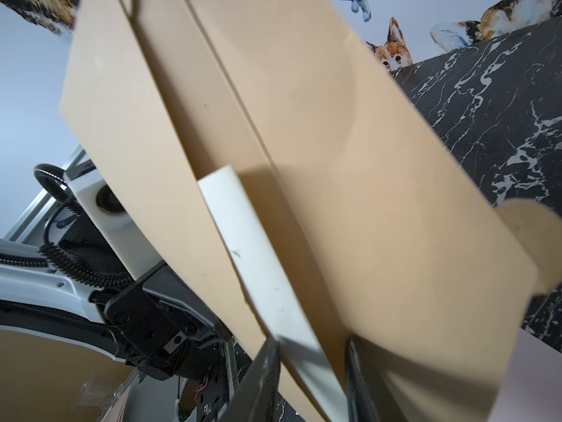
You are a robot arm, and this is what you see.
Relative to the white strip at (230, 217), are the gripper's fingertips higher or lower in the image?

lower

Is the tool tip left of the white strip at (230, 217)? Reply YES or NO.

NO

